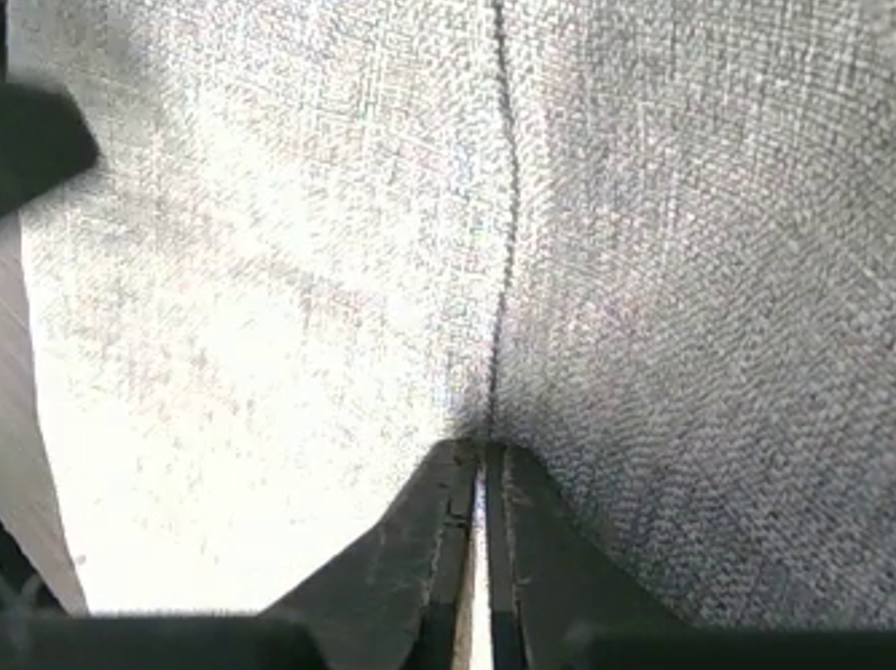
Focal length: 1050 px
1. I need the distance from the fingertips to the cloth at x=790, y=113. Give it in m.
~0.068 m.
